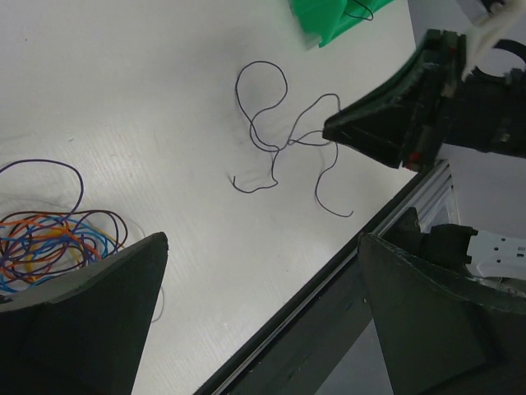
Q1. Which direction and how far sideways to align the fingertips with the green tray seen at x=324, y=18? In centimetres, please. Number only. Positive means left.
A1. -7.8

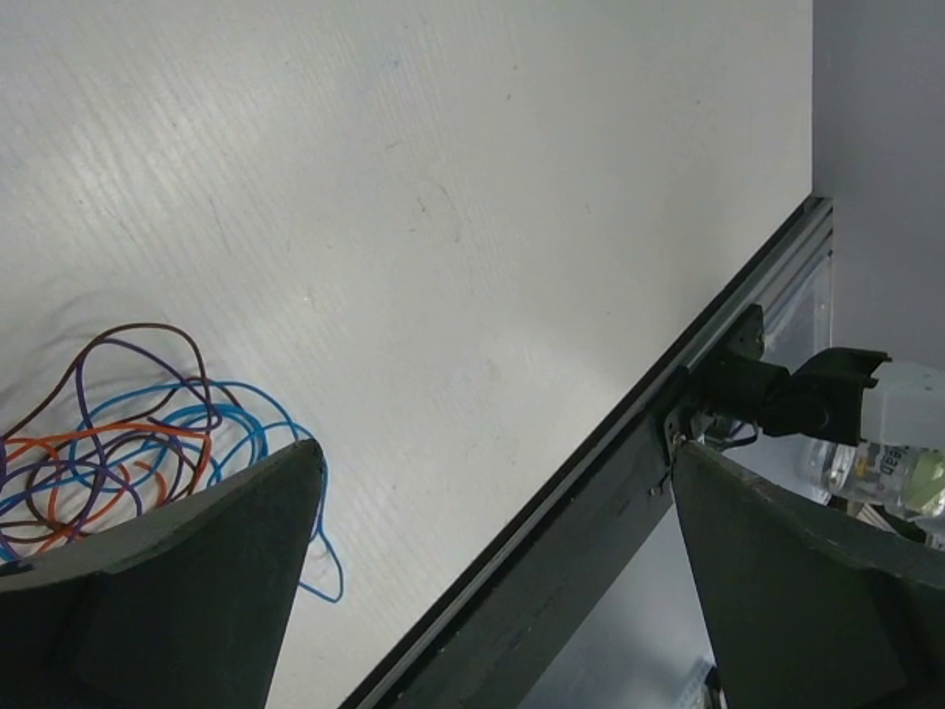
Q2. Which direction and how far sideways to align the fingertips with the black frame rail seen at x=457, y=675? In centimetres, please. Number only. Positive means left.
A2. 3.0

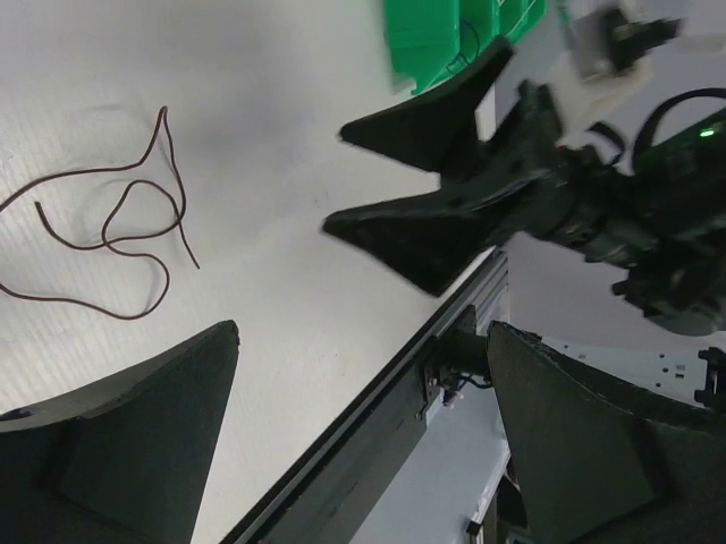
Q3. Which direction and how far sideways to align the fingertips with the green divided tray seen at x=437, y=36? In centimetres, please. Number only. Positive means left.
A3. -7.2

